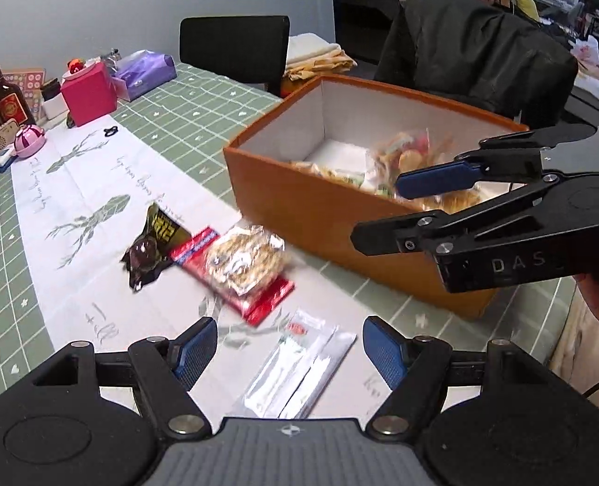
i need the depth for the red packet @ (263, 305) 34.6 centimetres
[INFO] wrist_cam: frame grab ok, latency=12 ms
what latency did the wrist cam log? The wrist cam logged a latency of 12 ms.
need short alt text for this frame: Grippers near packaged snacks and an open box
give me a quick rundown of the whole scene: Black gripper jaws with blue pads frame a table with a green grid-patterned cover and a white printed runner. Three packets lie on the runner next to an open orange-brown box with more packets inside, and a second gripper marked DAS reaches in from the right. Behind the table are a dark chair back, folded cloths and a dark jacket.
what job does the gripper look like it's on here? Moving snack packets between table and box
I want the one farther from the camera, the point at (131, 39) or the dark packet @ (153, 242). the point at (131, 39)
